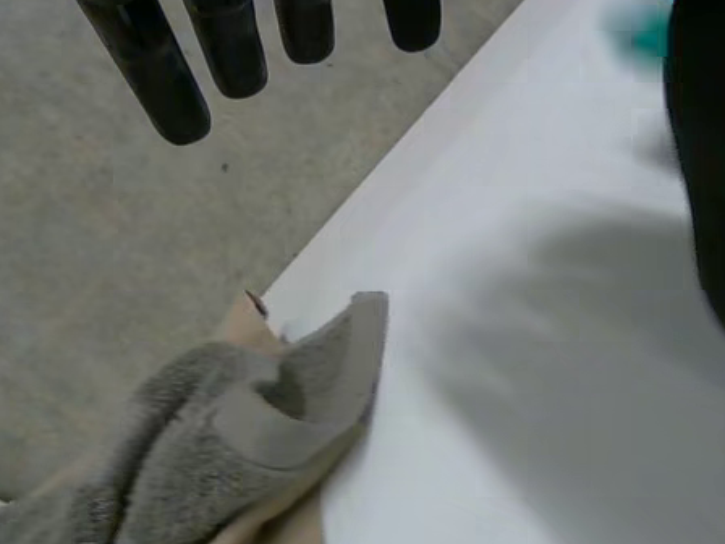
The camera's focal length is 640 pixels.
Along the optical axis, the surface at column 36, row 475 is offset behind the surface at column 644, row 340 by 45 cm.
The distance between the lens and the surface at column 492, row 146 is 35 cm.
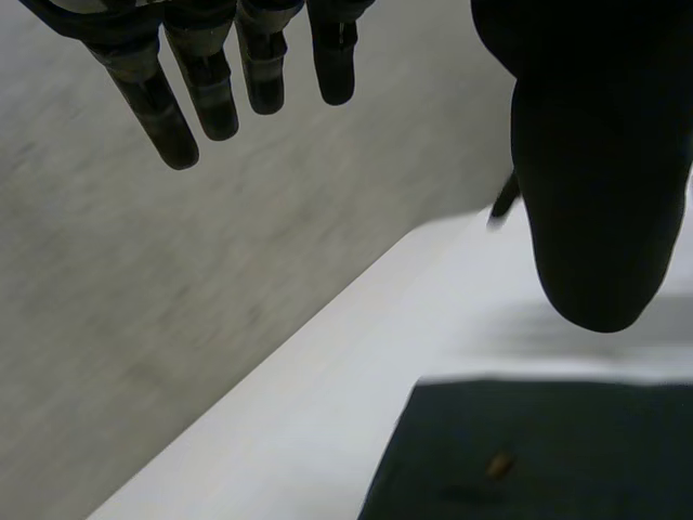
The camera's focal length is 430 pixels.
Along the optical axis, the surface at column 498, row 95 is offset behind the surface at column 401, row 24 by 26 cm.
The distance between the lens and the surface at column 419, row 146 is 101 cm.
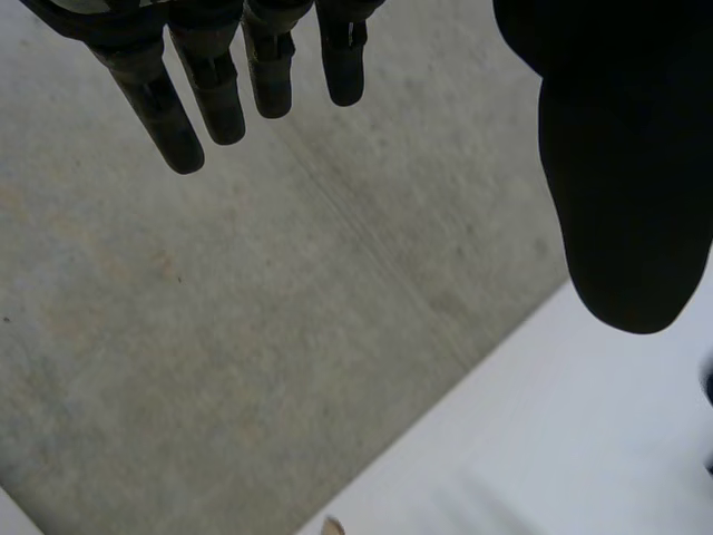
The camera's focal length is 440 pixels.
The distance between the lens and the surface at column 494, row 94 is 70 cm.
